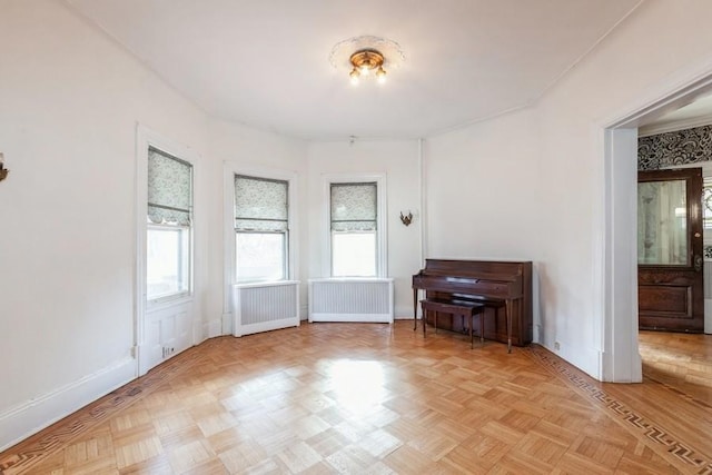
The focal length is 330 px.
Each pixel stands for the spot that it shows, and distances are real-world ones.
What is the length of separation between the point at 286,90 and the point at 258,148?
1402mm

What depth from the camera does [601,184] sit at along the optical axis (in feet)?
9.46

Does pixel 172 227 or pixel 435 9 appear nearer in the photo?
pixel 435 9

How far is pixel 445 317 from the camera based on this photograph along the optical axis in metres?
4.61

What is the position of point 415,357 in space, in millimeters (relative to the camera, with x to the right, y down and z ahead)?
(633, 1277, 3553)

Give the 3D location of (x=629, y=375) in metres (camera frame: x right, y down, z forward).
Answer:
(2.32, 1.17, 2.84)

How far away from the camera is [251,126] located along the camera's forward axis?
15.5 ft

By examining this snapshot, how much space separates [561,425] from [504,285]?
1.73 meters

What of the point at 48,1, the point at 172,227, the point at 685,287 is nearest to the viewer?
the point at 48,1

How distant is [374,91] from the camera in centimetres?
371

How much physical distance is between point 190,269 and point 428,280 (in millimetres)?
2977

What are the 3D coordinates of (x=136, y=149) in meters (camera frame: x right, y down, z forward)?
(-2.03, -0.81, 3.09)

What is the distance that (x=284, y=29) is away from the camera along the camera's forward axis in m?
2.61

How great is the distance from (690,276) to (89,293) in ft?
22.1

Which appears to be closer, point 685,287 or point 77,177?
point 77,177

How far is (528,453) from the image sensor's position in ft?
6.27

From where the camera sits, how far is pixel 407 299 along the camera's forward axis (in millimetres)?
5305

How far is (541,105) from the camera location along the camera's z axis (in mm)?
3910

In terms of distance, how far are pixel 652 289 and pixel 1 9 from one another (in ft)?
23.2

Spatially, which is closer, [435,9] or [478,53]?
[435,9]

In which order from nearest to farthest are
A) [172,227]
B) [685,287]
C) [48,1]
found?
[48,1]
[172,227]
[685,287]

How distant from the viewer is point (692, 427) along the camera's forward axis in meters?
2.16

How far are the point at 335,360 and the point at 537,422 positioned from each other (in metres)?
1.88
